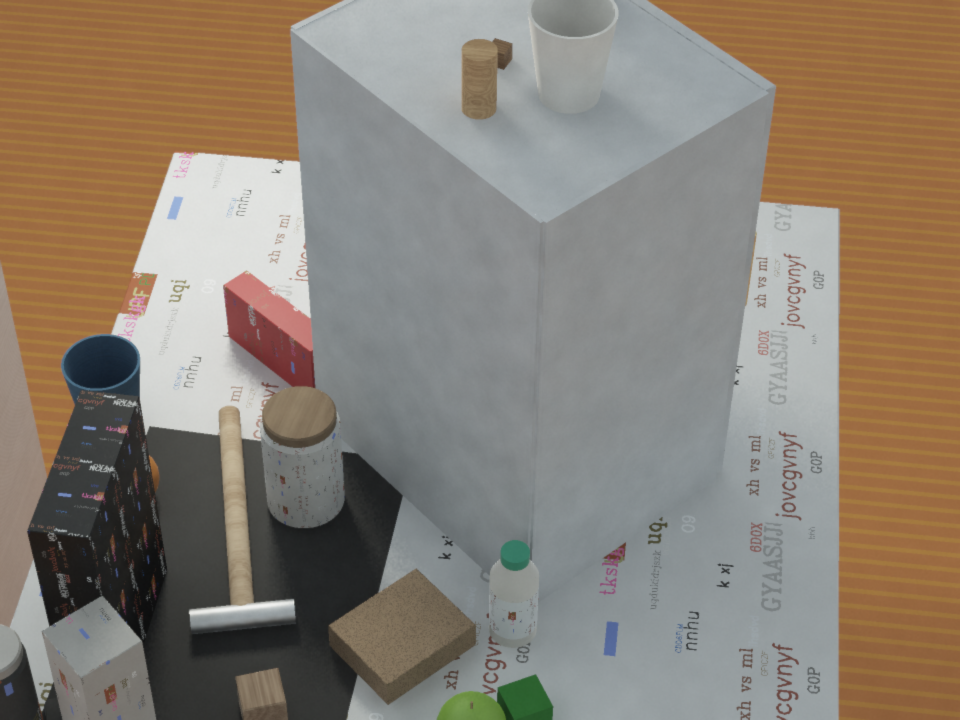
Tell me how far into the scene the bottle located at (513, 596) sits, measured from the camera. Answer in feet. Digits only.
7
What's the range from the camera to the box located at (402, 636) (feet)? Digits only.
7
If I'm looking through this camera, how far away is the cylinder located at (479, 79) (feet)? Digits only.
6
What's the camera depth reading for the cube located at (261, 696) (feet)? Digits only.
7
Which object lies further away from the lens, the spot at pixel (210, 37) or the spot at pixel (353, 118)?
spot at pixel (210, 37)
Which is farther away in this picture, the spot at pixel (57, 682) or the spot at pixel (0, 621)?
spot at pixel (0, 621)
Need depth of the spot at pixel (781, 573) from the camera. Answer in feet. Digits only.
7
